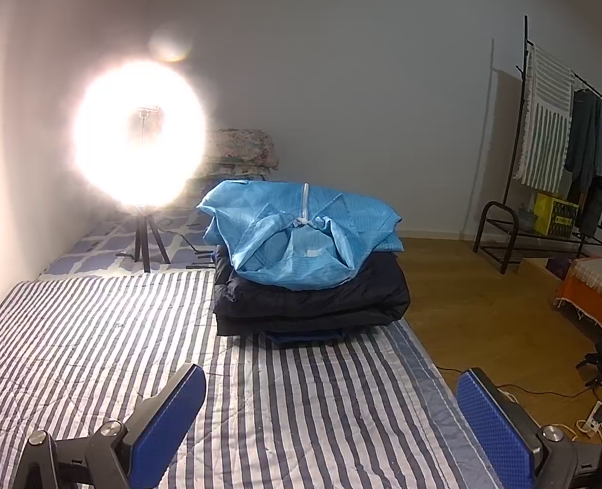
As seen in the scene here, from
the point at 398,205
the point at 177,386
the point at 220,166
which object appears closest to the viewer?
the point at 177,386

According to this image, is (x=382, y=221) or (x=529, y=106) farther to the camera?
(x=529, y=106)

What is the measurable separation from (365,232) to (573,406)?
980 millimetres

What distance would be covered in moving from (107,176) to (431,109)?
1.71 m

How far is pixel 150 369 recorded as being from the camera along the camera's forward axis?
427mm

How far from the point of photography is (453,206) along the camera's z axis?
1884 mm

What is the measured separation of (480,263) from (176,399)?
6.272 ft

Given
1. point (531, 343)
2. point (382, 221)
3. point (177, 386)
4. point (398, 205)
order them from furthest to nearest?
1. point (398, 205)
2. point (531, 343)
3. point (382, 221)
4. point (177, 386)

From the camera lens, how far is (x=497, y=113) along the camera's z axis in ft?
5.30

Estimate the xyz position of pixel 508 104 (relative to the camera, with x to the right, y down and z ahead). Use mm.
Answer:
(1392, -1021, 1584)

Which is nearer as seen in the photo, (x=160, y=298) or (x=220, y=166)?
(x=160, y=298)

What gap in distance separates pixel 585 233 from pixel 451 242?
1.14 meters

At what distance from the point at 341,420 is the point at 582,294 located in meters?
1.49

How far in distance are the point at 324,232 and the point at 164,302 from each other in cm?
39.1

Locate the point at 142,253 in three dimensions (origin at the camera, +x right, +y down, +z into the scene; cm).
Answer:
(-43.8, 1.5, 76.3)

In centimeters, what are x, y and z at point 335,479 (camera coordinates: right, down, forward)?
(3.3, 25.3, 25.6)

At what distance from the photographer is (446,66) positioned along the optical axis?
4.889 ft

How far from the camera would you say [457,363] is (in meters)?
0.87

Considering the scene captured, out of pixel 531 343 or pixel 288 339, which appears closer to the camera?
pixel 288 339

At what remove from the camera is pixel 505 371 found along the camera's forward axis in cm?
81.1

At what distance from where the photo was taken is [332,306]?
40.4cm

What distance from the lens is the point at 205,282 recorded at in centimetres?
69.8

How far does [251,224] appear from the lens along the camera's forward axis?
478 mm
